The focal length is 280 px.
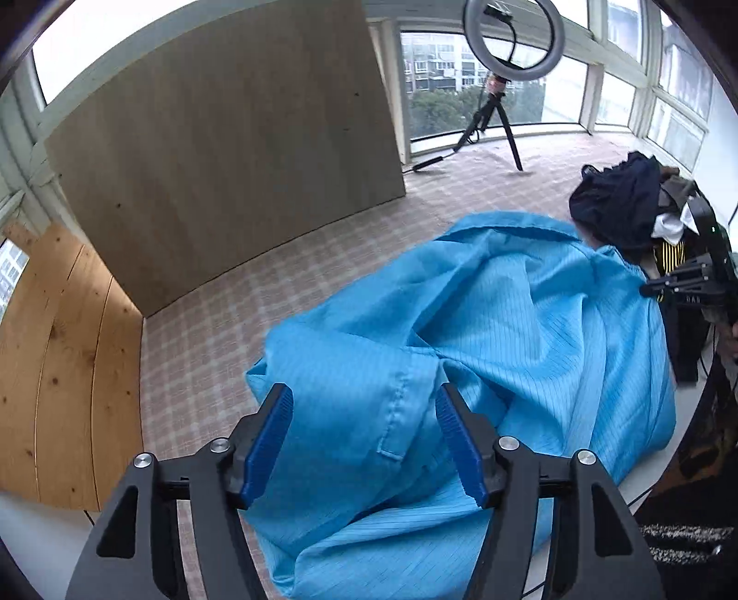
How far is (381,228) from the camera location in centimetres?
43.5

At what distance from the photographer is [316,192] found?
0.420m

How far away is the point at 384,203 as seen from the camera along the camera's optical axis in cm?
47.0

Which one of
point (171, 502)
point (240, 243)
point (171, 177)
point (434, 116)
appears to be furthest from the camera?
point (434, 116)

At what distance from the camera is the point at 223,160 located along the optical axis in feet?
1.077

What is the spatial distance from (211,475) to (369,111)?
472 millimetres

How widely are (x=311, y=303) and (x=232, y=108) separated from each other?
30.5cm

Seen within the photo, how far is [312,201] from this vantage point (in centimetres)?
42.8

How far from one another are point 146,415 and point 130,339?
150 mm

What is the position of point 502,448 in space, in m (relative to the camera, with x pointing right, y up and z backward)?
(0.039, -0.039, -0.068)

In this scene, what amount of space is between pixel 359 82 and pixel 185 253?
15.11 inches

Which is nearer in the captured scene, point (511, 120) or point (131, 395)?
point (131, 395)

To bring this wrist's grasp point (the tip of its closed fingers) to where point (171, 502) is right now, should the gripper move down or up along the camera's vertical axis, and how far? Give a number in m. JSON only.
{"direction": "down", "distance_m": 0.023}

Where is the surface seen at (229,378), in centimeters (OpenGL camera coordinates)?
(-17.4, -8.5, -32.9)

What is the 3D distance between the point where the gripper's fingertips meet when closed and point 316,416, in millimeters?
34

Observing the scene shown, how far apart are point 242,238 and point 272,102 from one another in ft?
0.720

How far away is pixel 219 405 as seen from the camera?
1.020 ft

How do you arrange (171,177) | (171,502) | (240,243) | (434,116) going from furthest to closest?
(434,116) > (240,243) > (171,177) > (171,502)

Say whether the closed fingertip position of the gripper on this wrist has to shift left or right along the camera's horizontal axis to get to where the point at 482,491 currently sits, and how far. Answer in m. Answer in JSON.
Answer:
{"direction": "right", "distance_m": 0.031}

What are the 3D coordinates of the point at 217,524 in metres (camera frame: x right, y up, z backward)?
(-0.032, -0.046, -0.043)

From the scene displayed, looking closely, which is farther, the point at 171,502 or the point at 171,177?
the point at 171,177

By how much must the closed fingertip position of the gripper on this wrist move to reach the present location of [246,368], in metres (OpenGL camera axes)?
(-0.150, -0.036, -0.203)

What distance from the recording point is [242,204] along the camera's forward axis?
0.383 meters

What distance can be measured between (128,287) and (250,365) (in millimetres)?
291

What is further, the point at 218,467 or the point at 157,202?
the point at 157,202

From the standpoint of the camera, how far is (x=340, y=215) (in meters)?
0.464

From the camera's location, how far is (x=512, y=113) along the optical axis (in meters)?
0.594
